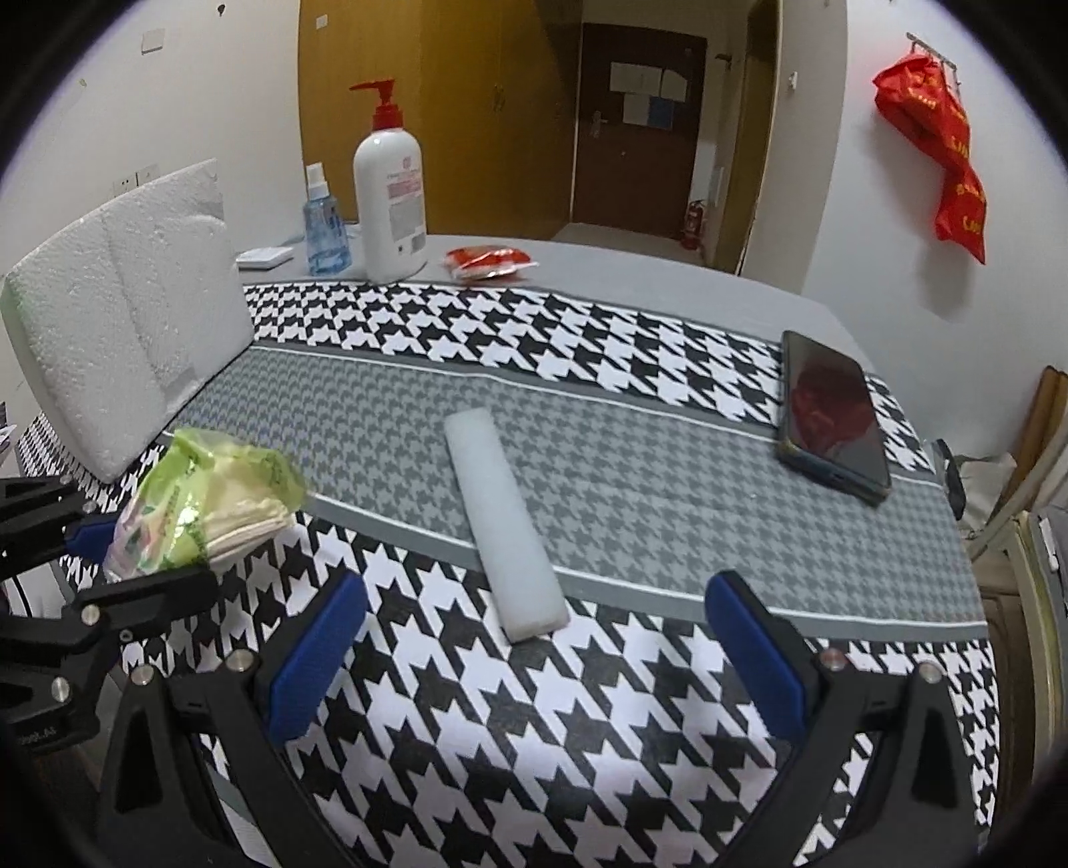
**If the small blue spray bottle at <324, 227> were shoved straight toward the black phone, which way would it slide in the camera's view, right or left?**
right

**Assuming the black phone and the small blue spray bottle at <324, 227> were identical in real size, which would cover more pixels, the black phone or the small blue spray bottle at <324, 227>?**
the black phone

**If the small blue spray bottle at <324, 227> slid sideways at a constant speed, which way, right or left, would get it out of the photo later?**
right

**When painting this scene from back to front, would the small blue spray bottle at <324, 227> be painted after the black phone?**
no

